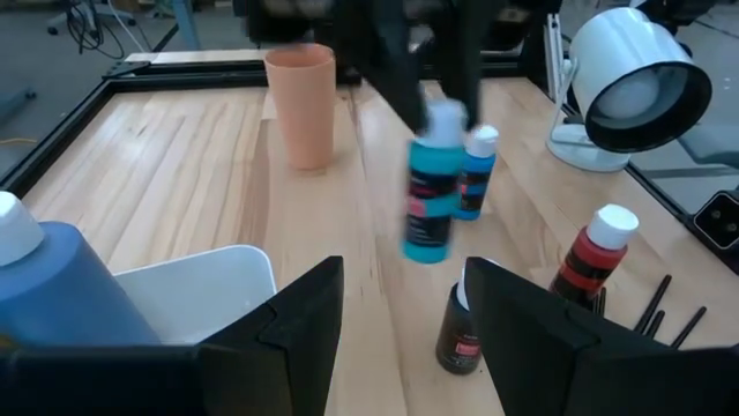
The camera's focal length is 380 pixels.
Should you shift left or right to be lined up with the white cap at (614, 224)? right
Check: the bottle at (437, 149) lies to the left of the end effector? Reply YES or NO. NO
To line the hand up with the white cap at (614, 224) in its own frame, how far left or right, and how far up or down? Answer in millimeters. 154 mm to the right; 39 mm down
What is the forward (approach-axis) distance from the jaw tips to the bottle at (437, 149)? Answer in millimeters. 92 mm
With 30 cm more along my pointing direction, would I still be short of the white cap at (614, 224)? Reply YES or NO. NO
